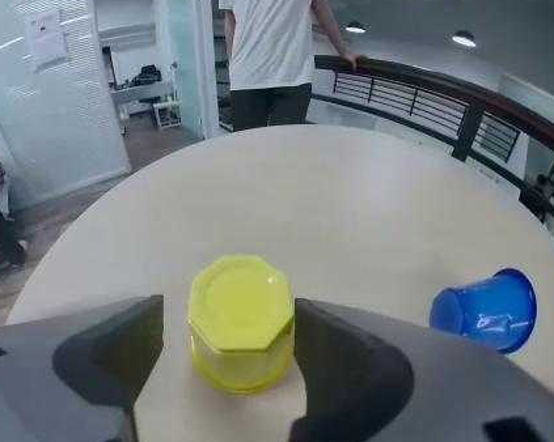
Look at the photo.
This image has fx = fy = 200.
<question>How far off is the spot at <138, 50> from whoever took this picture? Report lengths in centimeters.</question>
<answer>About 248.3cm from the camera.</answer>
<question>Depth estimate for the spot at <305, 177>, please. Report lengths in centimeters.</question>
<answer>32.6cm.</answer>
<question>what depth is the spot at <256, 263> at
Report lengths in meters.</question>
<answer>It's 0.113m away.</answer>
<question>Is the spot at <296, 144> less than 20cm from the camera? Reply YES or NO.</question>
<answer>NO</answer>
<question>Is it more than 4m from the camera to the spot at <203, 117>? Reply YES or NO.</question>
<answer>NO</answer>
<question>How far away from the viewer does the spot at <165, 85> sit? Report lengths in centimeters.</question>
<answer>It's about 246.1cm away.</answer>
